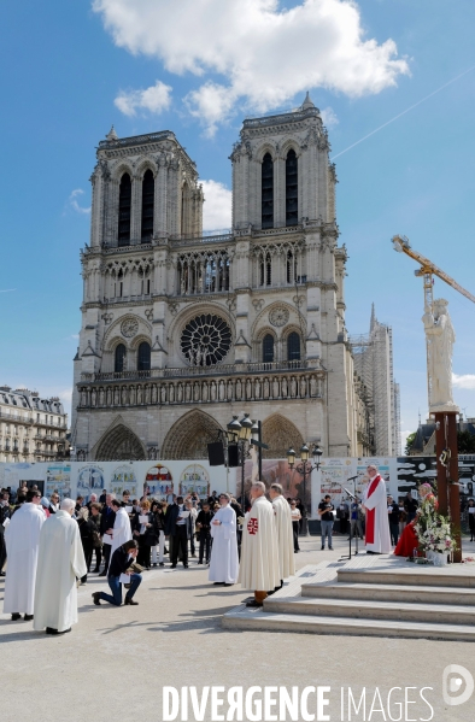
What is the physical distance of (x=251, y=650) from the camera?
6.21 meters

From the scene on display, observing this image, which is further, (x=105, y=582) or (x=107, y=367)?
(x=107, y=367)

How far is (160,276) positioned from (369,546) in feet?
92.6

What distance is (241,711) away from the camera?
15.2 ft

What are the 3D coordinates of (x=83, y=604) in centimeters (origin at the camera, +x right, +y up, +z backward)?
(-215, -340, -896)

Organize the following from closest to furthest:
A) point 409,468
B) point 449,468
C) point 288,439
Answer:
1. point 449,468
2. point 409,468
3. point 288,439

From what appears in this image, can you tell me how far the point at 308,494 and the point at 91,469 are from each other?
8.90 m

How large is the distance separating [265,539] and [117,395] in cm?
2917

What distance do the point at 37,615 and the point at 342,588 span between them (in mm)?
3615

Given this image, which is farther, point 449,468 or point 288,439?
point 288,439

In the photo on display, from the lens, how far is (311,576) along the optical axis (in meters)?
9.57

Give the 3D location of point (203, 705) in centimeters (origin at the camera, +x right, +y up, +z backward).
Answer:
(-25, -254, -473)

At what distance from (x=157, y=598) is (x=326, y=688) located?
475 cm

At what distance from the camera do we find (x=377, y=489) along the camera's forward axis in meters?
10.8

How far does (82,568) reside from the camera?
24.4 feet

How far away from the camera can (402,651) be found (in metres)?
6.14

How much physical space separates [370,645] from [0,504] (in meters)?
8.87

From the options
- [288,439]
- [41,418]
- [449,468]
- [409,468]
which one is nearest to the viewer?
[449,468]

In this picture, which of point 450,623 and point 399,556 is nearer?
point 450,623

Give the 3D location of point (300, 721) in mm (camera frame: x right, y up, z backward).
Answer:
(442, -2515, -4478)

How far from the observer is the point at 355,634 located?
22.6 ft

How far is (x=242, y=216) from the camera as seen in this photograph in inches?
1434

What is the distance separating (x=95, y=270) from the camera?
38.5 meters
